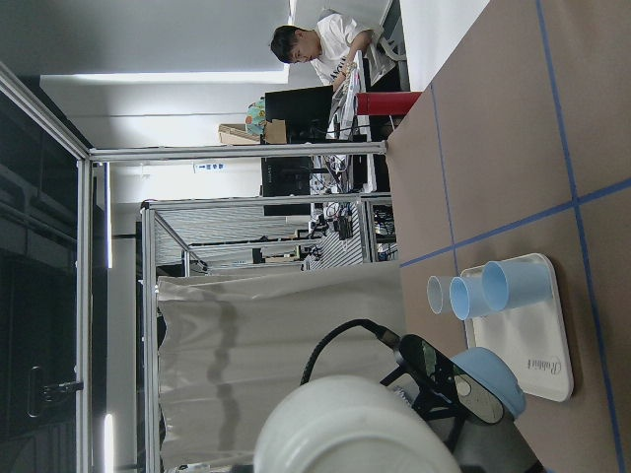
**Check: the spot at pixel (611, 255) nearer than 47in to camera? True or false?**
true

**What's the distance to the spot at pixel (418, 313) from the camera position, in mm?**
1269

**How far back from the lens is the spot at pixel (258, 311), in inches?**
74.8

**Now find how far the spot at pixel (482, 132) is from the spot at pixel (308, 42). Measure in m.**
1.941

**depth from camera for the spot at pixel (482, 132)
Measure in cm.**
86.2

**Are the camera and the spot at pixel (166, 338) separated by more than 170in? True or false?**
false

